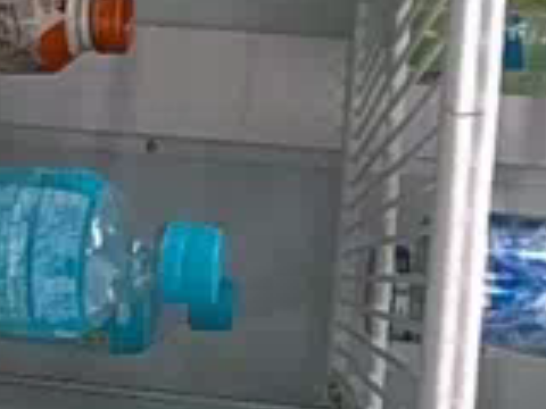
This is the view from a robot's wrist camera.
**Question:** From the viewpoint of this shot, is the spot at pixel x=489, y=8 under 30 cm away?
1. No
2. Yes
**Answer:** 2. Yes

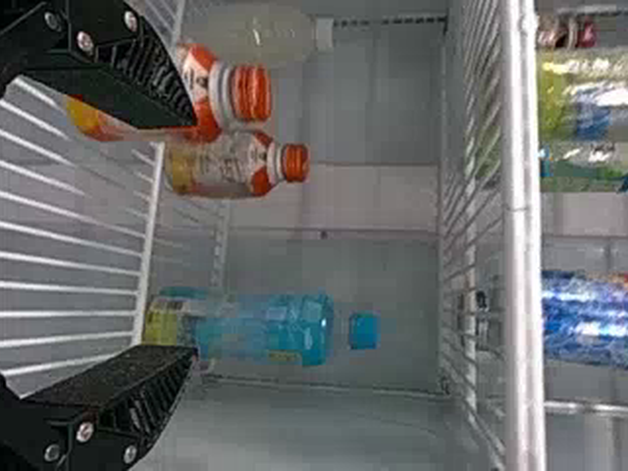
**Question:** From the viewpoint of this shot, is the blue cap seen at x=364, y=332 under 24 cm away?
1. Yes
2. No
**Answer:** 2. No

